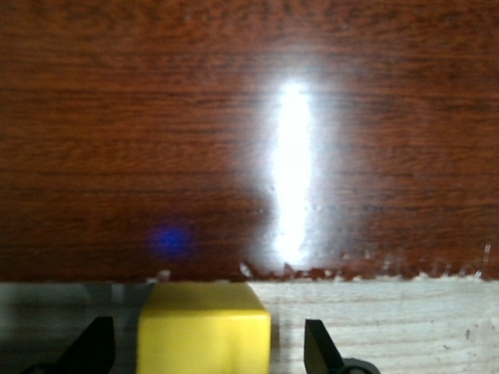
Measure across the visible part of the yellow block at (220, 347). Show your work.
Real span: about 4.8 cm
Edge pixels: (137, 347), (269, 347)
Apparent span = 269 - 137 = 132 px
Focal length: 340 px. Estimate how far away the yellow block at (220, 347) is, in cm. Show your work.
Distance = focal length * real span / apparent span = 340 * 4.8 / 132 = 12.4 cm
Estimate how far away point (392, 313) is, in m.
0.18
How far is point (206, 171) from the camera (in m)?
0.09
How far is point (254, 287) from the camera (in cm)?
17.5
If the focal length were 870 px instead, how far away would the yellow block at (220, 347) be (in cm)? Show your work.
Distance = focal length * real span / apparent span = 870 * 4.8 / 132 = 31.6 cm
